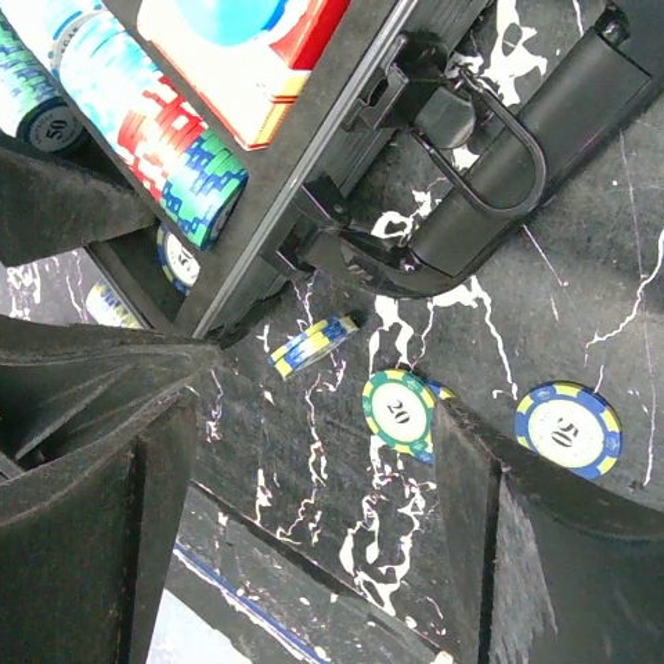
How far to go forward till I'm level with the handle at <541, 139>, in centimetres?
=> 7.8 centimetres
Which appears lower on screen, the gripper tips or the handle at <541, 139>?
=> the gripper tips
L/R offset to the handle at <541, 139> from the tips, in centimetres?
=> 6.9 centimetres right
